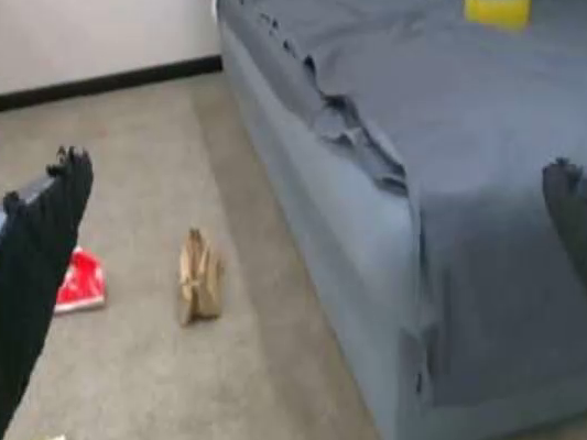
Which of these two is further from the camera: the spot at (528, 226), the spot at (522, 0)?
the spot at (522, 0)
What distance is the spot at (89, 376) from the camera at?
about 86.7 cm
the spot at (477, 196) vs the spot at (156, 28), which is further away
the spot at (156, 28)
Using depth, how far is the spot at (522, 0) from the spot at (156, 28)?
about 127.5 cm
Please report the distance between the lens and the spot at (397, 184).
about 58.5 cm
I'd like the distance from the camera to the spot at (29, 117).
about 173.3 cm
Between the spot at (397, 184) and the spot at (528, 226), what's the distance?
about 13.5 cm
